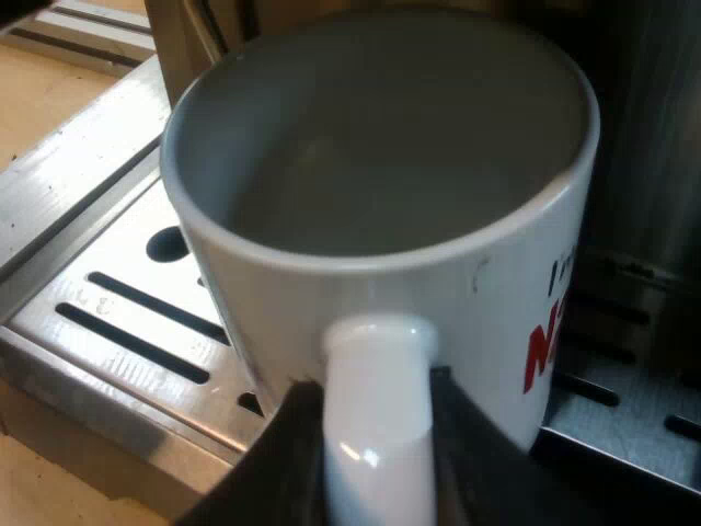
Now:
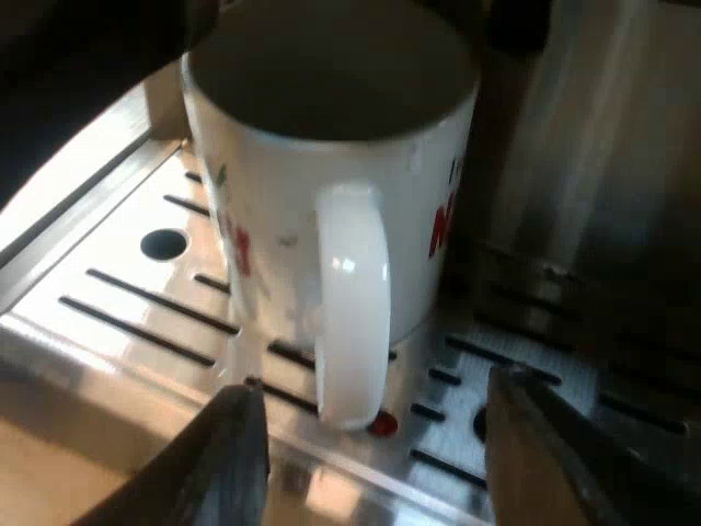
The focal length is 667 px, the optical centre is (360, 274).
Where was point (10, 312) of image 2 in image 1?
[10, 323]
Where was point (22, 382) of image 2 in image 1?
[19, 396]
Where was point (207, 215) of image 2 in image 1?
hidden
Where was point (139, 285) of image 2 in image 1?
[140, 289]
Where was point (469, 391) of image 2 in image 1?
hidden
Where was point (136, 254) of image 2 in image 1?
[140, 257]
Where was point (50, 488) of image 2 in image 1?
[60, 504]
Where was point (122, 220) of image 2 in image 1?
[130, 223]
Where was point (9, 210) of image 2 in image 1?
[26, 217]
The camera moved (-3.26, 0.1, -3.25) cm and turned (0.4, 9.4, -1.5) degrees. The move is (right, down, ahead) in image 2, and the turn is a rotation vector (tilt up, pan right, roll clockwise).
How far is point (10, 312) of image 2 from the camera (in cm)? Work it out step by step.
Match in image 1: (10, 323)
Lens distortion: small
Without the rotation = (10, 323) rotated by (-0.4, -9.4, 1.5) degrees = (-146, 322)
Shift in x = -146 − 10 = -156 px
Pixels from centre = -146 − 360 = -506 px
Depth = (focal length × move right − pixels from centre × move ahead) ÷ shift = (667 × (-3.26) − (-506) × (-3.25)) ÷ (-156) = (-2174.42 − 1644.5) ÷ (-156) = -3818.92 ÷ (-156) = 24.5 cm
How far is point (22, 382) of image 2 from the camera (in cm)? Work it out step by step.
Match in image 1: (19, 396)
Lens distortion: small
Without the rotation = (19, 396) rotated by (-0.4, -9.4, 1.5) degrees = (-137, 403)
Shift in x = -137 − 22 = -159 px
Pixels from centre = -137 − 360 = -497 px
Depth = (focal length × move right − pixels from centre × move ahead) ÷ shift = (667 × (-3.26) − (-497) × (-3.25)) ÷ (-159) = (-2174.42 − 1615.25) ÷ (-159) = -3789.67 ÷ (-159) = 23.8 cm
